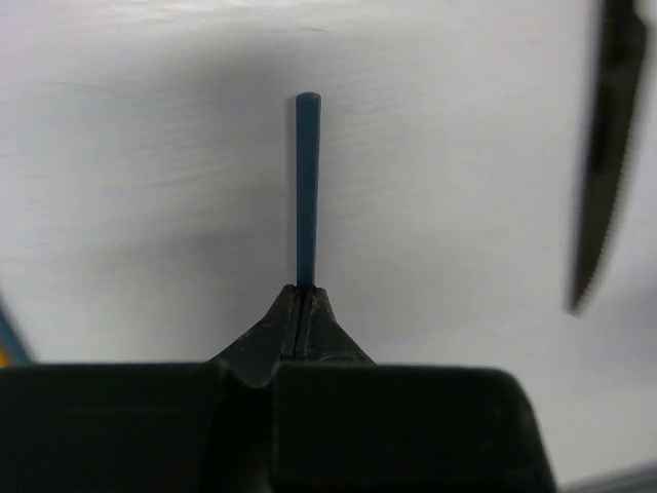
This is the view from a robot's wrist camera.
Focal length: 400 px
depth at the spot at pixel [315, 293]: 13 centimeters.
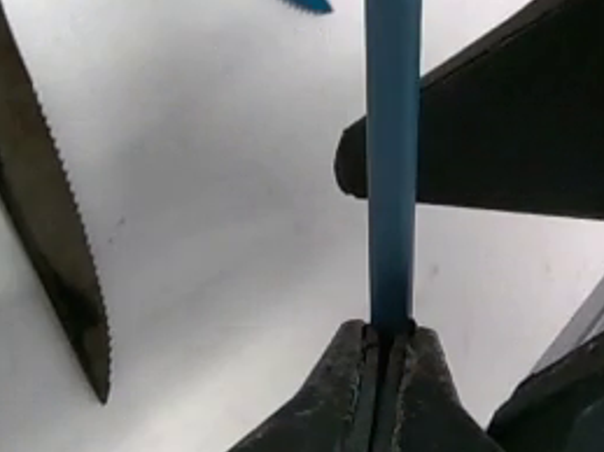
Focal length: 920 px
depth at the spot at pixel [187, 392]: 29 centimeters.
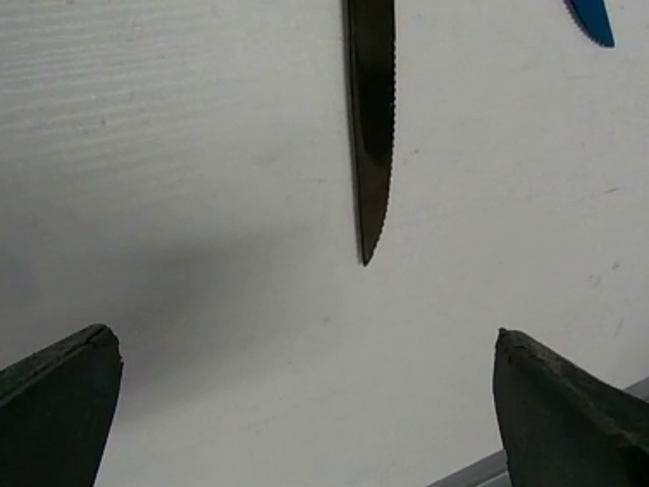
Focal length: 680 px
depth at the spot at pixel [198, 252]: 24 centimeters.
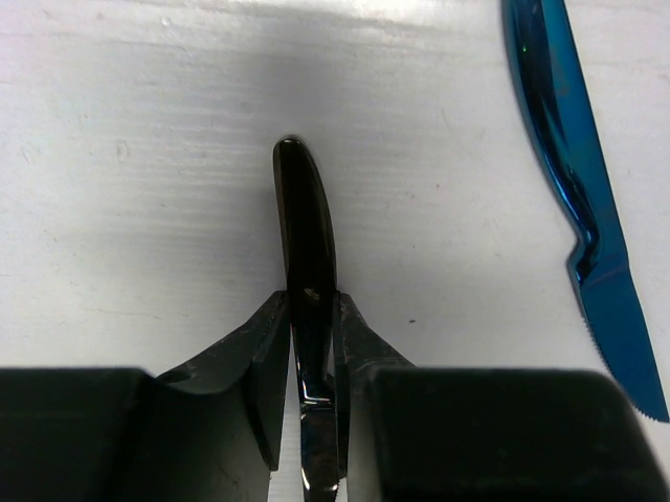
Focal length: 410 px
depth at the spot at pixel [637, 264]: 15 centimeters.
